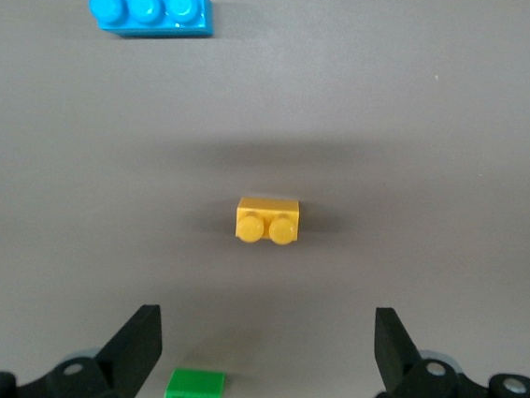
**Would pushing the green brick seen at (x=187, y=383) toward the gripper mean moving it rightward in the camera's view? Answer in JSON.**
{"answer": "yes"}

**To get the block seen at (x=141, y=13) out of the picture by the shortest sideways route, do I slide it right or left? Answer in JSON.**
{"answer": "left"}

